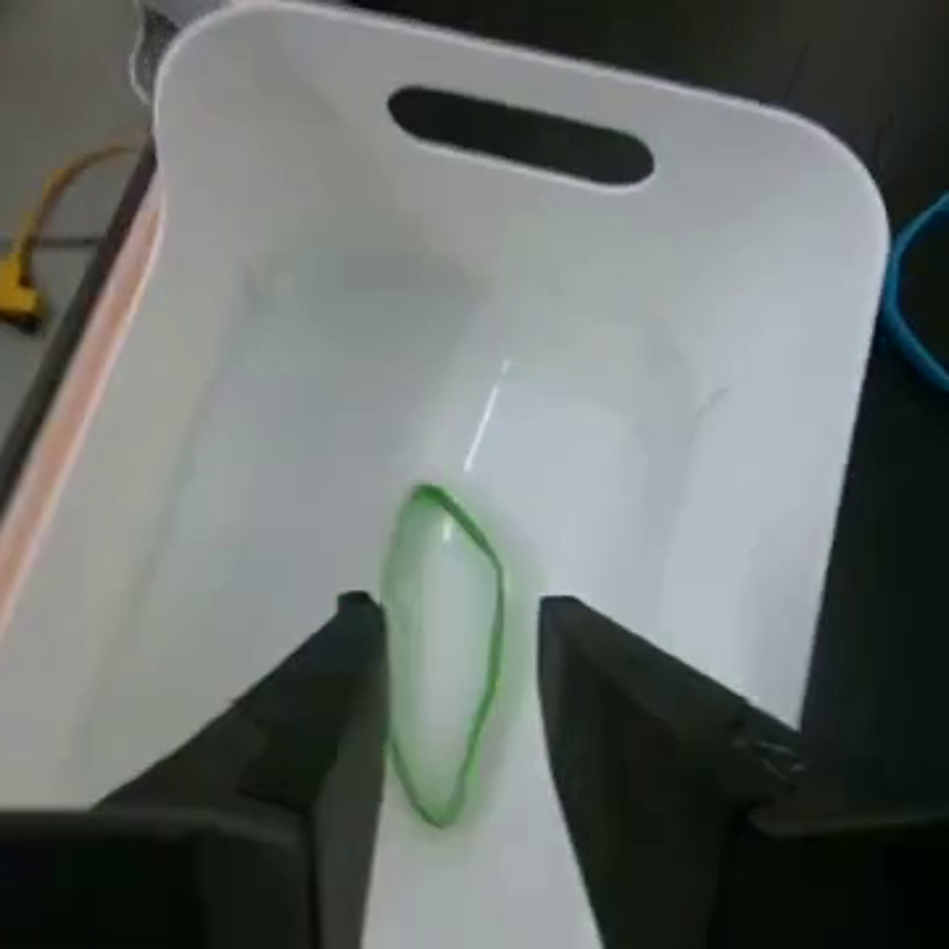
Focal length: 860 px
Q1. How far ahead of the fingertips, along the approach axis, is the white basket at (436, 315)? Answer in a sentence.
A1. To be level with the white basket at (436, 315), the gripper must still advance 12.3 centimetres.

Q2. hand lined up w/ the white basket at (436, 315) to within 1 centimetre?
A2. no

